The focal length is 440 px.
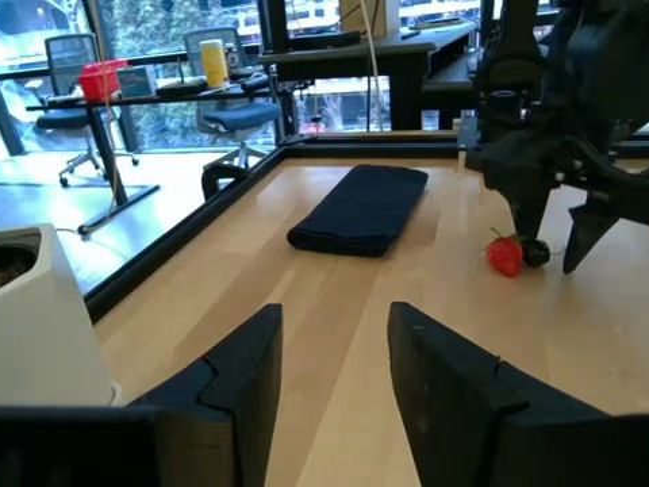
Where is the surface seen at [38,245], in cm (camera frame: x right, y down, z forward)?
(-16.6, 0.1, 24.2)

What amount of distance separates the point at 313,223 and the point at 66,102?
2.368 m

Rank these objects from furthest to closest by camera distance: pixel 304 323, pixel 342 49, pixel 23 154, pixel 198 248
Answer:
pixel 23 154
pixel 342 49
pixel 198 248
pixel 304 323

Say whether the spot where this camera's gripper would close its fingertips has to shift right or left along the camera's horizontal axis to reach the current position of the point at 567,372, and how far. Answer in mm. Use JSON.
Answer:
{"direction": "right", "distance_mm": 161}

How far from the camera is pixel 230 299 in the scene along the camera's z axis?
411 mm

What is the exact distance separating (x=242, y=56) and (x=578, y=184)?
7.616ft

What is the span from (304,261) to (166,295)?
0.472ft

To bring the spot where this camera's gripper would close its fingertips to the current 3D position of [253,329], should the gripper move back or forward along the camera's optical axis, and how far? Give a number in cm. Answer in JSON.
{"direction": "back", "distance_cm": 2.2}

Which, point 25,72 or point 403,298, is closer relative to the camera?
point 403,298

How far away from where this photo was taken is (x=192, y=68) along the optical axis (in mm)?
2399

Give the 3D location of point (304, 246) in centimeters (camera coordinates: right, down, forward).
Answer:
(-2.3, 0.4, 48.3)

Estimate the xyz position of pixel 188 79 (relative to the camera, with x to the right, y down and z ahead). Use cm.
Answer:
(-71.9, -86.5, 227.0)

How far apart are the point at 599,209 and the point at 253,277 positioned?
12.11 inches

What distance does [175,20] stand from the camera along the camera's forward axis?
308.9 cm

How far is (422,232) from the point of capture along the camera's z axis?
1.648 ft

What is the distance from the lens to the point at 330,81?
3.530 feet

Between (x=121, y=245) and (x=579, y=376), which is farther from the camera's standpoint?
(x=121, y=245)

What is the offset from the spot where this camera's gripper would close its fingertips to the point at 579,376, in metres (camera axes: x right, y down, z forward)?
(0.167, 0.069, 0.192)

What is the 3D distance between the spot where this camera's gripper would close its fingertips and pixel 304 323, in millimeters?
265

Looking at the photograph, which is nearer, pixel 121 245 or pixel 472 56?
pixel 472 56

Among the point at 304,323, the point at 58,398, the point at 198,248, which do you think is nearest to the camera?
the point at 58,398

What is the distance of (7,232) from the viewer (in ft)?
0.834

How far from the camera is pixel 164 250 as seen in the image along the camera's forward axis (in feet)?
1.609

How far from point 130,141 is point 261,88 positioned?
2.051 metres

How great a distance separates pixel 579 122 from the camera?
346mm

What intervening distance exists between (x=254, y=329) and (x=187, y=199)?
9.534 feet

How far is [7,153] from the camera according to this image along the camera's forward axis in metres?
3.754
